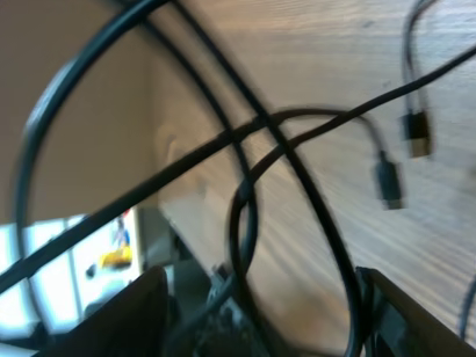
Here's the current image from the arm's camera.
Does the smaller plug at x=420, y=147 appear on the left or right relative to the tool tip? right
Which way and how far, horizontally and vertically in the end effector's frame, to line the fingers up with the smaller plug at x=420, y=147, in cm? right 10.0, down 3.1
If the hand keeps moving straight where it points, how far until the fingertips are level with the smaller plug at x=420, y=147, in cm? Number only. 15.2
